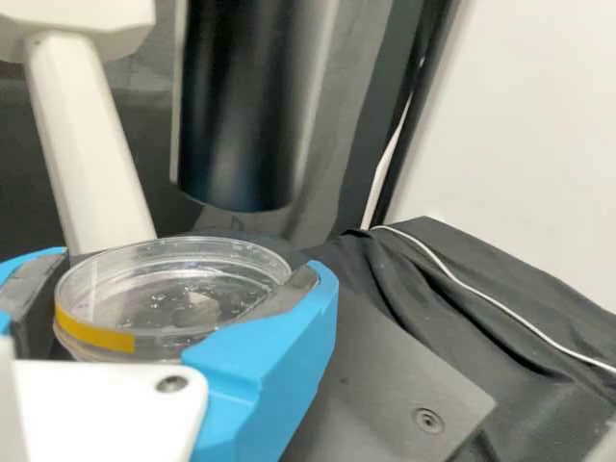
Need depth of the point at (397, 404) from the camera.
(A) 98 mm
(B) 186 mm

(B)

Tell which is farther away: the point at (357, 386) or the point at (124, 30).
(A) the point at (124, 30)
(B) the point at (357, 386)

(A)

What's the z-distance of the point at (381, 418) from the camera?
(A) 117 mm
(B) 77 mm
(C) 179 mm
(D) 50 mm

(C)

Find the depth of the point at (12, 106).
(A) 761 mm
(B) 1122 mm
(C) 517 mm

(C)

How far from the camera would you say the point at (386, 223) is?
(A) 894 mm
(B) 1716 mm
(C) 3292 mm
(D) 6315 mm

(A)

